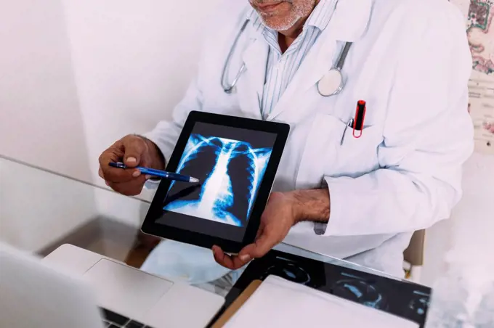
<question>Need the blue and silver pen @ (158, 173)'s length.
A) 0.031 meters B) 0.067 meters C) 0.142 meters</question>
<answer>C) 0.142 meters</answer>
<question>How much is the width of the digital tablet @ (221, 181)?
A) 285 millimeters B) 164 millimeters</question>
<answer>B) 164 millimeters</answer>
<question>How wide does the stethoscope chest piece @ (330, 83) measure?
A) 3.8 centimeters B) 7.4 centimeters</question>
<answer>A) 3.8 centimeters</answer>
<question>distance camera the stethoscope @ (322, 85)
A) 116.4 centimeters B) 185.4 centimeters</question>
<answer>A) 116.4 centimeters</answer>
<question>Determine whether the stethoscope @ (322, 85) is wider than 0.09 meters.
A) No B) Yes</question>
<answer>B) Yes</answer>
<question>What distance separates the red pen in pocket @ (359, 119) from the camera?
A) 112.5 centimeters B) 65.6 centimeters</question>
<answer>A) 112.5 centimeters</answer>
